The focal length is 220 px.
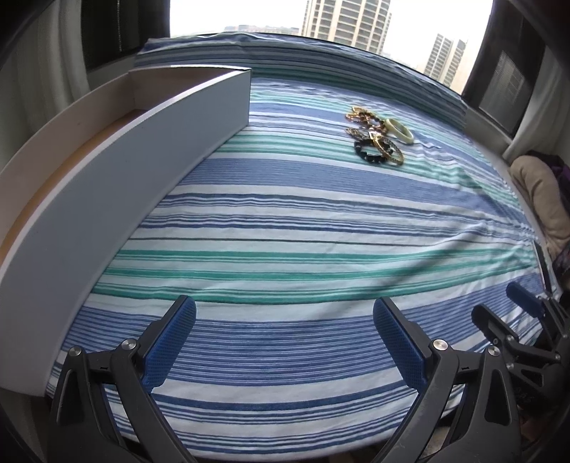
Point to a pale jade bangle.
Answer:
(400,130)

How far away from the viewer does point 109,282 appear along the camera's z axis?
0.159m

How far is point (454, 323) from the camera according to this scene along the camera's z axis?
17.4 centimetres

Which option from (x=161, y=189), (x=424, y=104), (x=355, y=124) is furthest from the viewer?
(x=424, y=104)

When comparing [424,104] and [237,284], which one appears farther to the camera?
[424,104]

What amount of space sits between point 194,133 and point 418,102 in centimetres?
74.6

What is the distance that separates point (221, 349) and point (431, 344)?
0.142 metres

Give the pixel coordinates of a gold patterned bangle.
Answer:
(388,149)

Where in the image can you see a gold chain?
[363,116]

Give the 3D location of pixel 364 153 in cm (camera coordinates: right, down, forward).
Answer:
(12.9, -13.0, 31.3)

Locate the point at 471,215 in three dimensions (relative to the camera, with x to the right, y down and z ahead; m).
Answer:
(0.337, -0.036, 0.283)

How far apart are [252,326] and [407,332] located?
12.0cm

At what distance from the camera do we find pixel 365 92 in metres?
0.542

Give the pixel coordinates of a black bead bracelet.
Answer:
[368,151]

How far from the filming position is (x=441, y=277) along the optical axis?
8.12 inches

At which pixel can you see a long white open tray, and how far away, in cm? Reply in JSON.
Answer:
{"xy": [149, 149], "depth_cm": 16.8}

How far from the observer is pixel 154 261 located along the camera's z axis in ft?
0.592

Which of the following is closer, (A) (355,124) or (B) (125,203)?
(B) (125,203)

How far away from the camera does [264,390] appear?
13.4 cm

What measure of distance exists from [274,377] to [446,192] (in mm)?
389

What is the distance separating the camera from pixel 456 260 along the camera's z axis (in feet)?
0.735

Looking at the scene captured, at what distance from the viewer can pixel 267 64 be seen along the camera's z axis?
486 mm
